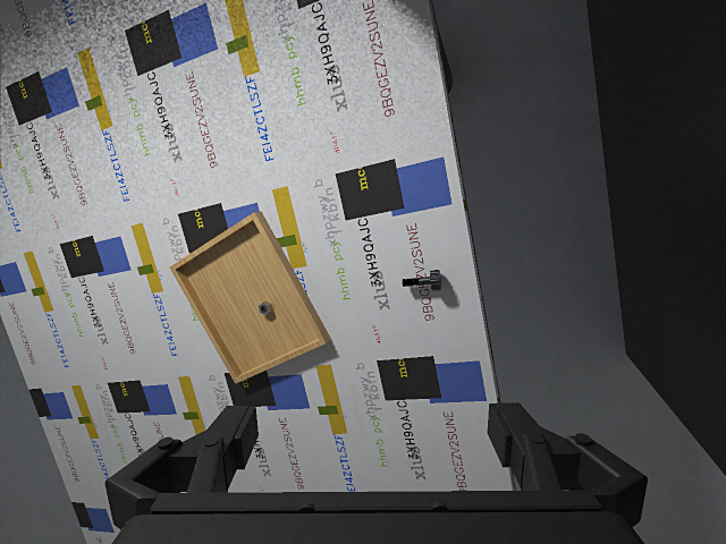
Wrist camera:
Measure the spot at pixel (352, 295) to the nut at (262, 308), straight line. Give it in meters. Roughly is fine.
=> 0.10 m
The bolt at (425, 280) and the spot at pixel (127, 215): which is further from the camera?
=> The spot at pixel (127, 215)
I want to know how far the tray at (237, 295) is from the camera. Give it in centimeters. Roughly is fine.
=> 44 cm
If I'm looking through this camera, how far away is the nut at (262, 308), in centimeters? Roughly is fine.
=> 43 cm
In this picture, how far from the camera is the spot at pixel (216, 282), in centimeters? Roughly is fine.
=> 44 cm
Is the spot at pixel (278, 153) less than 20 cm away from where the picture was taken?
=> Nope
